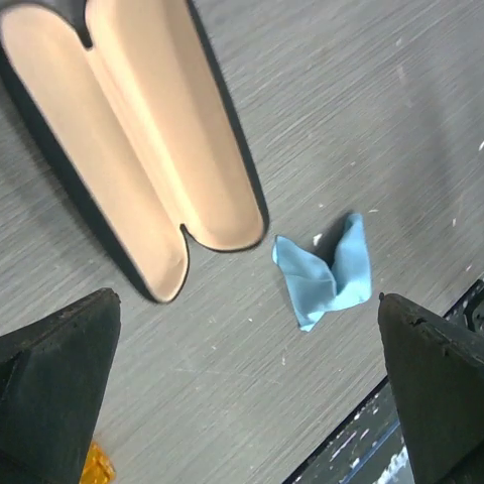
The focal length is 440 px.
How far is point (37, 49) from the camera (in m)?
0.21
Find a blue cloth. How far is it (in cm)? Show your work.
Location: (325, 289)
Edge pixels: (287, 285), (369, 260)
Span in the image = √((369 − 287)² + (285 − 260)²) = 86 px
Real span ≈ 6.7 cm
Distance = focal length × real span ÷ span in the image = 440 × 6.7 ÷ 86 = 34.3 cm
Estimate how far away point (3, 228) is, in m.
0.23
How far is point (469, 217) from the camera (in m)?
0.46
